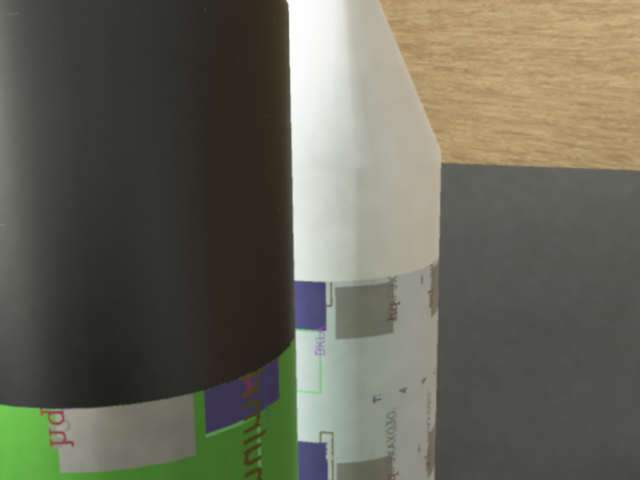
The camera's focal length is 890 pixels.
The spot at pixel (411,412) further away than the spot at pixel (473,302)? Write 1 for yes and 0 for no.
0
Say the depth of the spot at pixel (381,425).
11.5 inches
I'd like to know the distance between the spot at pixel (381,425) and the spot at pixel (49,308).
5.9 inches
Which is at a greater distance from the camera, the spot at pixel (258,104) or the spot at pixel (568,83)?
the spot at pixel (568,83)
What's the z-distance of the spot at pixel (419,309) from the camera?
11.6 inches
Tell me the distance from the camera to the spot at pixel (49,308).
6.7 inches
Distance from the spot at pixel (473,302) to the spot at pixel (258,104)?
23.1 inches
